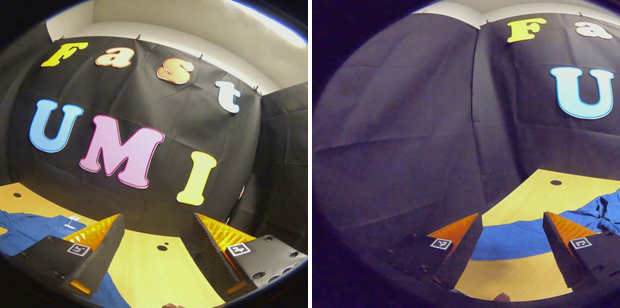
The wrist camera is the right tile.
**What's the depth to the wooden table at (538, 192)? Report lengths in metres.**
Approx. 0.453 m.

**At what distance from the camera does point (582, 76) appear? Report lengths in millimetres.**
Approx. 381 mm.

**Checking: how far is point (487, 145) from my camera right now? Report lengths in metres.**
Approx. 0.832 m.

